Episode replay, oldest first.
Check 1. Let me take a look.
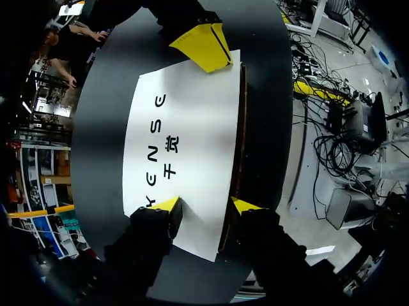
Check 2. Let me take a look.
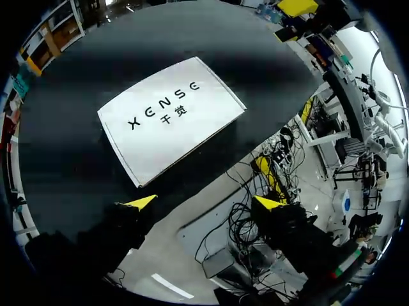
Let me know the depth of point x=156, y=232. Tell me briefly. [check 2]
About 81.8 cm.
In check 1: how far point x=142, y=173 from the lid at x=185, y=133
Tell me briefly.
I'd say 6.6 cm.
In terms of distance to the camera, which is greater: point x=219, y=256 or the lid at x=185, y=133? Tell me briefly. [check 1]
Point x=219, y=256 is the more distant one.
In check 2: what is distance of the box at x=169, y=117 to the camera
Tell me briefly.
I'd say 18.0 cm.
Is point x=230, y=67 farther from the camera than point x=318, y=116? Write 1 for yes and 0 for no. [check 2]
0
